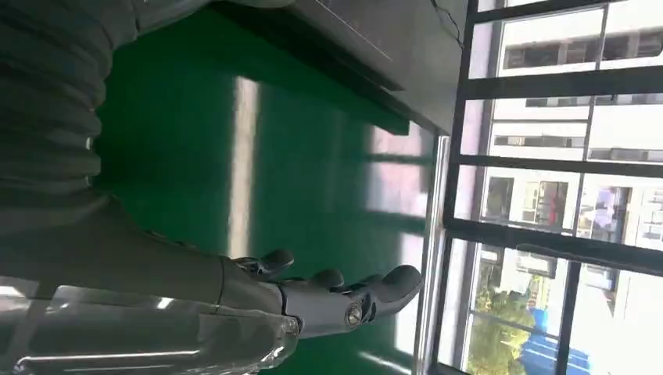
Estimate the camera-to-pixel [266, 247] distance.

About 37.3 cm

